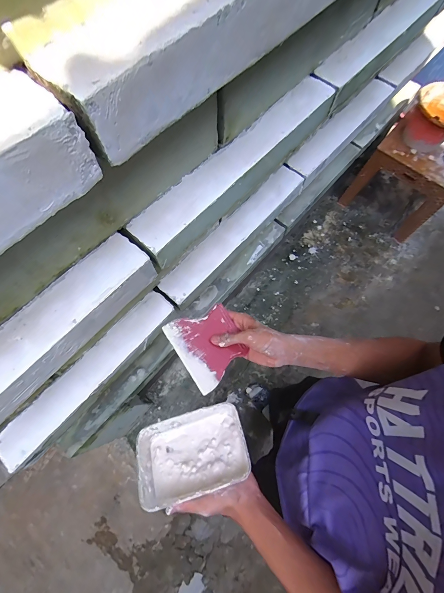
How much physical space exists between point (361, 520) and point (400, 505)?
0.08 meters

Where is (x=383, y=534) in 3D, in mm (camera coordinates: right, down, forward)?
(189, 279, 315)

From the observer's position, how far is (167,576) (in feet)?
3.88

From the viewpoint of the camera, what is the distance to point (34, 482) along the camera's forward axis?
1.30 meters

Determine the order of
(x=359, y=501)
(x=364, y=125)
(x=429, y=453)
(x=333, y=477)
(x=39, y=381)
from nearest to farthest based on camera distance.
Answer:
(x=429, y=453)
(x=359, y=501)
(x=333, y=477)
(x=39, y=381)
(x=364, y=125)

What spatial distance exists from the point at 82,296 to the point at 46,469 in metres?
1.35

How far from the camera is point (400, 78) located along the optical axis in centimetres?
142.6

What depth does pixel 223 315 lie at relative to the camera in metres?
0.46

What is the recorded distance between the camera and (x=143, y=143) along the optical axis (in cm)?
31.3

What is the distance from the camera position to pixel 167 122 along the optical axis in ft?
1.05

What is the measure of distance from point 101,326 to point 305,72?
2.363 ft

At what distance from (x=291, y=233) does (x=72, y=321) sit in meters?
1.53

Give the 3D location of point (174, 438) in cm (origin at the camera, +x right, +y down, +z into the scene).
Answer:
(-8.2, 24.5, 46.4)

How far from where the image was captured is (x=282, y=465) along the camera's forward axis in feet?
1.72

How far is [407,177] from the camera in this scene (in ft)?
4.46

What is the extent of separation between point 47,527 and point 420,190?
8.015 feet

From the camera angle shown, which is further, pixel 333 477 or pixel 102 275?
pixel 102 275

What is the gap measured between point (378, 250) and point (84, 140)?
180.8 cm

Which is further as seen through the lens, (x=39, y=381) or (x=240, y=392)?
(x=240, y=392)

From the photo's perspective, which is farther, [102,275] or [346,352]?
[102,275]

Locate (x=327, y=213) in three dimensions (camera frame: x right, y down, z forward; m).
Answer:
(0.691, -0.544, 1.770)

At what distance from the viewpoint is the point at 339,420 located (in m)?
0.40

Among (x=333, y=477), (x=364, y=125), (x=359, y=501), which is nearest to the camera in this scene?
(x=359, y=501)
